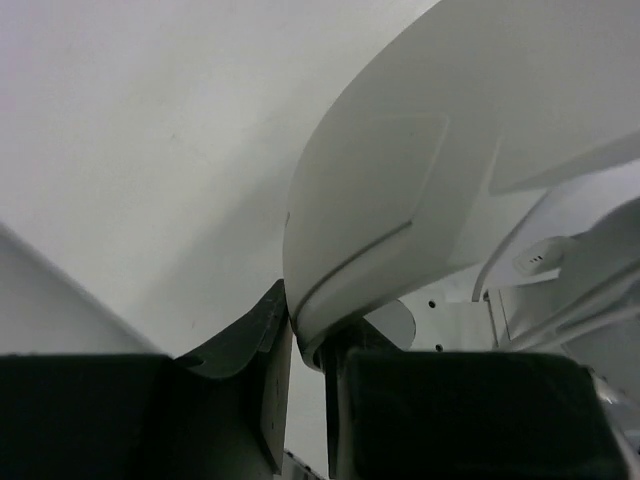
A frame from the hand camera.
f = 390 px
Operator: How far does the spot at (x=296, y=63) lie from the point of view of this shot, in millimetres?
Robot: Around 272 millimetres.
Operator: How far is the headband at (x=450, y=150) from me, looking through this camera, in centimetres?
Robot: Close to 8.6 centimetres.
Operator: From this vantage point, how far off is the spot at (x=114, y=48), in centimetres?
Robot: 28.0 centimetres from the camera.
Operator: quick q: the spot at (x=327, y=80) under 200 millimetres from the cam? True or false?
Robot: False
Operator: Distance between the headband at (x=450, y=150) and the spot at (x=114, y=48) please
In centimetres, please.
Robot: It's about 29.1 centimetres.
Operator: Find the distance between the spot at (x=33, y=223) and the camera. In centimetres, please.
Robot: 35.7 centimetres or so.
